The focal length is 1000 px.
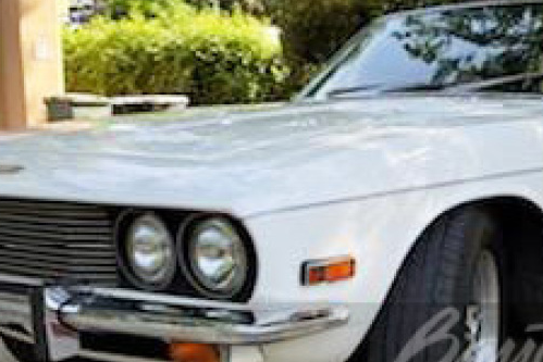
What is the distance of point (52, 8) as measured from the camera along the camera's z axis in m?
15.9

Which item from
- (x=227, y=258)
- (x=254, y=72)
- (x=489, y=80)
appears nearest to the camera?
(x=227, y=258)

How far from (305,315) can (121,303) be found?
506mm

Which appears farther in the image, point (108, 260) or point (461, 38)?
point (461, 38)

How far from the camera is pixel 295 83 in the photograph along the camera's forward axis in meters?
14.2

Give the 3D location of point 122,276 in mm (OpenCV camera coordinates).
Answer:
(-402, 260, 2742)

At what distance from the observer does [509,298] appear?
335 centimetres

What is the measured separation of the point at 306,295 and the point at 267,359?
8.0 inches

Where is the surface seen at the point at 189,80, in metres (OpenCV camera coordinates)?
(-1.38, -1.70, 17.30)

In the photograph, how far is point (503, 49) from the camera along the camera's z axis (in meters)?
4.17

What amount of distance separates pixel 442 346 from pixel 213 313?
0.68 meters

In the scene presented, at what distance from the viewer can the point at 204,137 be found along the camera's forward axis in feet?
10.3

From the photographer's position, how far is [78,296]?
2.76 m

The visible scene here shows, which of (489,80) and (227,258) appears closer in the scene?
(227,258)

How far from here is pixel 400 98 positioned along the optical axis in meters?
4.00

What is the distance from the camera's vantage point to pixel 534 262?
10.8ft

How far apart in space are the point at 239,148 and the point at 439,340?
0.79 metres

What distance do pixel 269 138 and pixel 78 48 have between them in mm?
15591

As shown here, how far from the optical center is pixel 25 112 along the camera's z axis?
15.4 metres

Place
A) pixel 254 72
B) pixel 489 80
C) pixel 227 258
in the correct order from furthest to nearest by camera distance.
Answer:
pixel 254 72, pixel 489 80, pixel 227 258

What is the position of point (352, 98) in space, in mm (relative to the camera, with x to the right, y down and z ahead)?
(343, -351, 4248)

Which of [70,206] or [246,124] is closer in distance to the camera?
[70,206]

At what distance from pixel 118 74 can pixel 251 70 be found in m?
2.32
